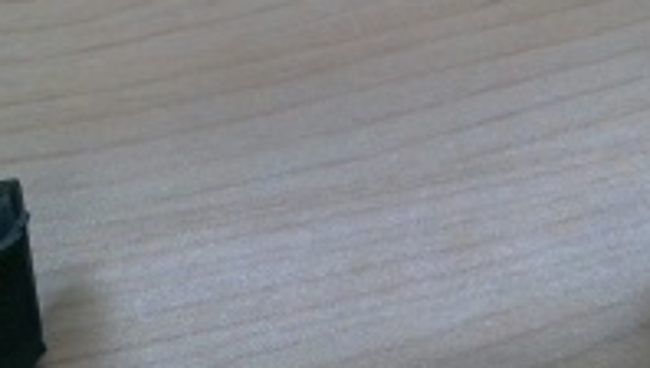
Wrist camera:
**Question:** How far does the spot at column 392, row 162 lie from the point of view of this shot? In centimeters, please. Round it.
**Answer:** 11

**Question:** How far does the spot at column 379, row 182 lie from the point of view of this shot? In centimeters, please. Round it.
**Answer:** 11

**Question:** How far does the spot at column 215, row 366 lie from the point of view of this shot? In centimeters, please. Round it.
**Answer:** 10

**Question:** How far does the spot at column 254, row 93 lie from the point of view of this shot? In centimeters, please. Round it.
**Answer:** 11

